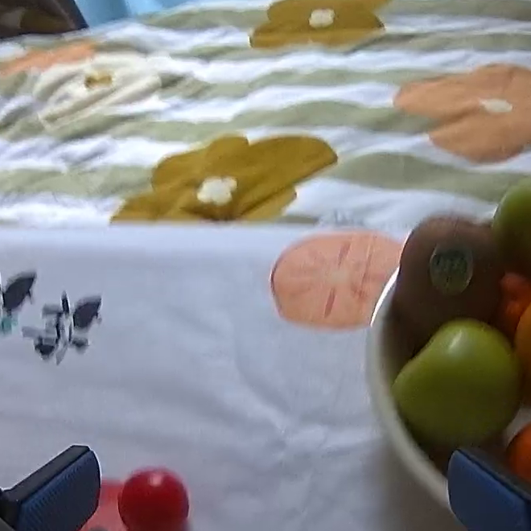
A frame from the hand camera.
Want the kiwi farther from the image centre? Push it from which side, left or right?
left

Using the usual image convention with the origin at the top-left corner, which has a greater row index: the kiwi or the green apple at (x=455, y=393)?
the green apple

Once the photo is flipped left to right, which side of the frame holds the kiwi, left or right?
left

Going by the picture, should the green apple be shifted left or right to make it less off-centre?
left

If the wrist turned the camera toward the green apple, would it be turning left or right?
right

